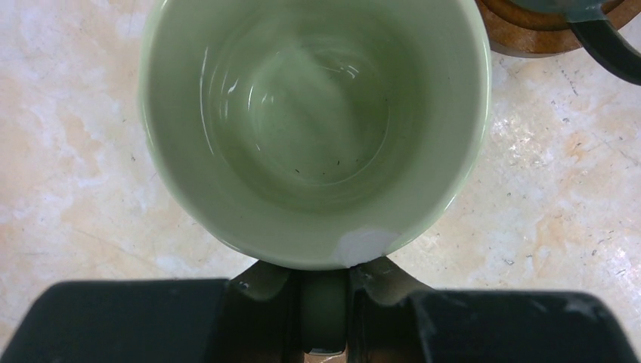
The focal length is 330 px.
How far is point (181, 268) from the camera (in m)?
0.199
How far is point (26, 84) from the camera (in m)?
0.183
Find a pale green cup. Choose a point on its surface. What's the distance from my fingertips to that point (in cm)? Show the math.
Where the fingertips would meet: pixel (325, 224), depth ≈ 14.9 cm
Pale green cup: pixel (314, 100), depth ≈ 16.2 cm
Forward = object depth − fingertip depth = 16.2 − 14.9 = 1.3 cm
Right of the fingertips ≈ -0.6 cm
Down from the fingertips ≈ -6.0 cm
Straight-line distance = √(forward² + right² + down²) = √(1.3² + (-0.6)² + (-6.0)²) = 6.2 cm
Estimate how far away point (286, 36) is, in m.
0.138
